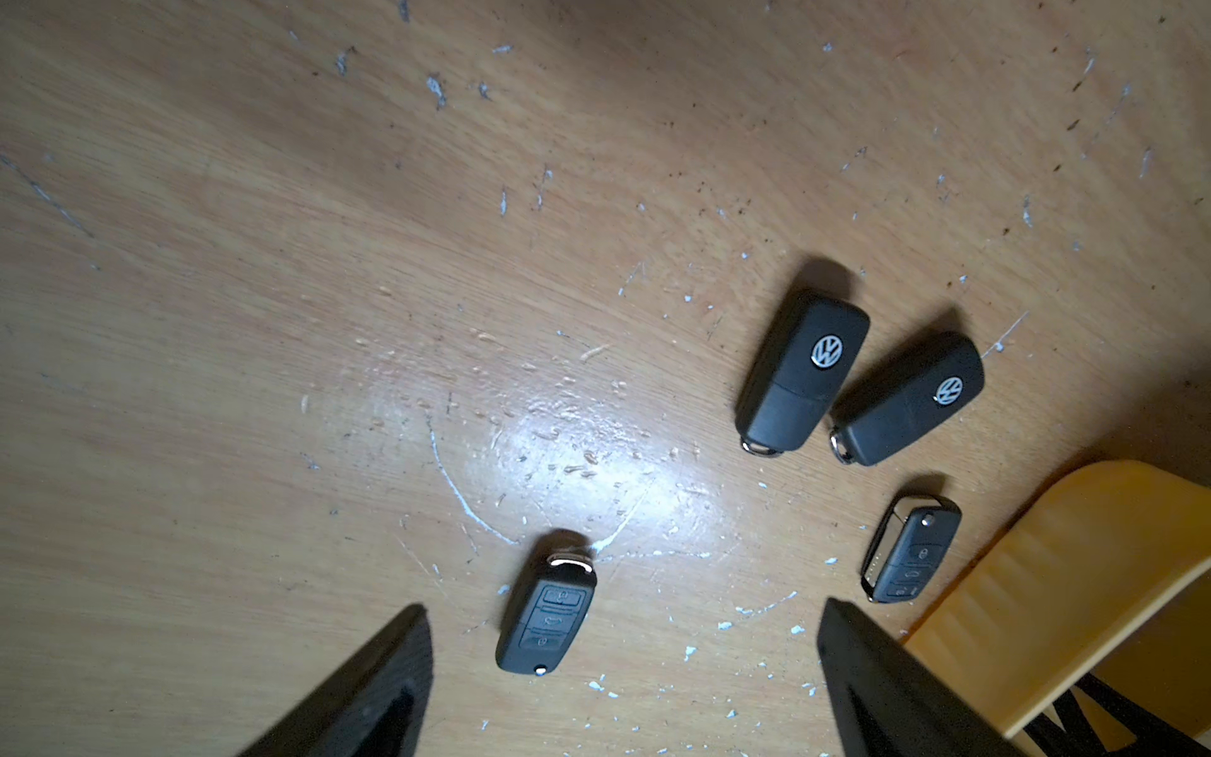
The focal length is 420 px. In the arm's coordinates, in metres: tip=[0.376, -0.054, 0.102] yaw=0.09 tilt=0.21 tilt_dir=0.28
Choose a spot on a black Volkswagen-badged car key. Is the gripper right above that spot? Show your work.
Black Volkswagen-badged car key: pixel (809, 351)
Where the gripper would land: (575, 416)
Error right in the picture ≈ 0.089 m
Error up in the picture ≈ 0.028 m
Picture right, in the arm's axes = (cos(yaw), sin(yaw)) = (cos(0.09), sin(0.09)) = (0.996, 0.090)
Picture up, in the arm's axes = (-sin(yaw), cos(yaw)) = (-0.090, 0.996)
Move = error right × picture right + error up × picture up = 0.089 × (0.996, 0.090) + 0.028 × (-0.090, 0.996) = (0.086, 0.036) m
New position = tip + move = (0.376, -0.054) + (0.086, 0.036) = (0.462, -0.018) m
Length of the move = √(0.086² + 0.036²) = 0.093 m
Lined up (within 0.02 m)? 0.093 ≥ 0.02, so no
